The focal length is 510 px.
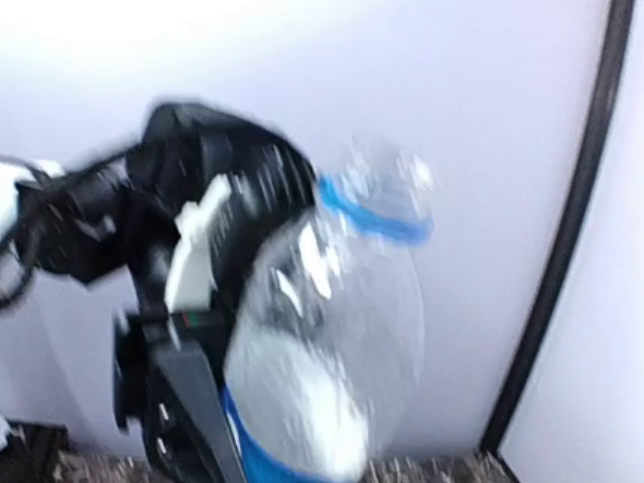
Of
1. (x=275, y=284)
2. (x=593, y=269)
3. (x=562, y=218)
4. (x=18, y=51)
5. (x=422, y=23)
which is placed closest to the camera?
(x=275, y=284)

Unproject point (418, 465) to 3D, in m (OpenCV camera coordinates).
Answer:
(0.154, 0.355, 0.754)

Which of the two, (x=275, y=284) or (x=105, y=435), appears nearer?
(x=275, y=284)

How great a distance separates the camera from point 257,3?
557mm

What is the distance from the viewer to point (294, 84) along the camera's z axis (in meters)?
0.599

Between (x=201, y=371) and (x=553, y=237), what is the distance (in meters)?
0.707

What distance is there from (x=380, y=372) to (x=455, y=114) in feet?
1.899

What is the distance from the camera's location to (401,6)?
594mm

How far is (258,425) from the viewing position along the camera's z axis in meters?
0.150

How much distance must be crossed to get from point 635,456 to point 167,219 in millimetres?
641

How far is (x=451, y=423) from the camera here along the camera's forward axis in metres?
0.834

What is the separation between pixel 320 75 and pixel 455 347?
1.501 ft

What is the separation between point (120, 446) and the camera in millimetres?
711

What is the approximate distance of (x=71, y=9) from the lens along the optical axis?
50.9 cm

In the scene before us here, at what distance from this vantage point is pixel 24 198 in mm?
278

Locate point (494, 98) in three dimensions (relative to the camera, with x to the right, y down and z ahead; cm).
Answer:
(23.5, -19.9, 66.1)

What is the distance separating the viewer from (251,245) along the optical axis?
0.175 m

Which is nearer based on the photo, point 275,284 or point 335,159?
point 275,284

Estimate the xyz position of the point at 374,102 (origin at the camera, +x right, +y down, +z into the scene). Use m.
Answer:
(0.065, -0.174, 0.627)

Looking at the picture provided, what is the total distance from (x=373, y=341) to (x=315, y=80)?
0.517 metres

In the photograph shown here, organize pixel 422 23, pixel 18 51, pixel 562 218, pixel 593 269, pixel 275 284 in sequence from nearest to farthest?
pixel 275 284 < pixel 18 51 < pixel 422 23 < pixel 593 269 < pixel 562 218

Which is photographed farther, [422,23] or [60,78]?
[422,23]

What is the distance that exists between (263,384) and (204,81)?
0.499 m
